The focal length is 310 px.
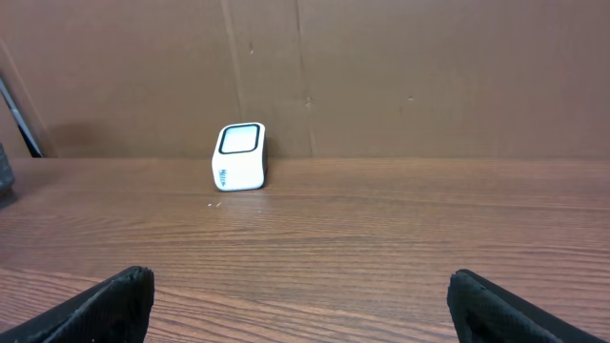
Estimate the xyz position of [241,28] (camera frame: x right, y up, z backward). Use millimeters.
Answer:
(-115, 269, -582)

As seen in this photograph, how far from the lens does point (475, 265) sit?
0.335m

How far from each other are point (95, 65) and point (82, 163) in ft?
0.829

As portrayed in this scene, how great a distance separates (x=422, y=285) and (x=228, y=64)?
52.6cm

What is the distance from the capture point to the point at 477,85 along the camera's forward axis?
20.44 inches

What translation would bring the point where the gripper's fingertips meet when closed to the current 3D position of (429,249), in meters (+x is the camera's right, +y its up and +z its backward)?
(0.151, -0.059, -0.272)

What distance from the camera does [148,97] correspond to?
28.00 inches

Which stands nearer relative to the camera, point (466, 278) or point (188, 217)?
point (466, 278)

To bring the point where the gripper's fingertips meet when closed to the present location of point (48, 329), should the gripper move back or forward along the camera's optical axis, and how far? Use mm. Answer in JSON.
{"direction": "back", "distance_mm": 36}

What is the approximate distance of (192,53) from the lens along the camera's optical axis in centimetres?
63.4

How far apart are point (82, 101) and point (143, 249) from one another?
556 mm

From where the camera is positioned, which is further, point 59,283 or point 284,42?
point 284,42

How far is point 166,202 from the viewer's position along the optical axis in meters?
0.547

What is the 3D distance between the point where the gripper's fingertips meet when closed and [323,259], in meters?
0.286

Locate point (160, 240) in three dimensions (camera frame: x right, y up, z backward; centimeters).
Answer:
(-20.4, -10.1, -44.3)

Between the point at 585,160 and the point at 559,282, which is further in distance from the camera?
the point at 585,160

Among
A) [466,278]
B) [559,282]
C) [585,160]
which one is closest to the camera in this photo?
[466,278]

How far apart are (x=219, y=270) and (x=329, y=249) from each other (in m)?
0.136

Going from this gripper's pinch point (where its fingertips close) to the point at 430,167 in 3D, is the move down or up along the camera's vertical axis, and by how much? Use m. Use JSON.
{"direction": "up", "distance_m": 0.041}

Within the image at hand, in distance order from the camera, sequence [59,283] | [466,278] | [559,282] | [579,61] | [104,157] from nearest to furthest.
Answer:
[466,278] → [559,282] → [59,283] → [579,61] → [104,157]

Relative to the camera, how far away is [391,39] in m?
0.524

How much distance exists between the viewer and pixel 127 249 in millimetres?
432

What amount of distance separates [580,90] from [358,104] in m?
0.348

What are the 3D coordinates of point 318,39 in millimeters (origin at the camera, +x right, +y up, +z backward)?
(30, 235, -555)

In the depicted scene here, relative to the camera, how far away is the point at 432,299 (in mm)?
302

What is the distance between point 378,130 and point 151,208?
1.437 ft

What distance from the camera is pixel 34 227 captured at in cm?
51.7
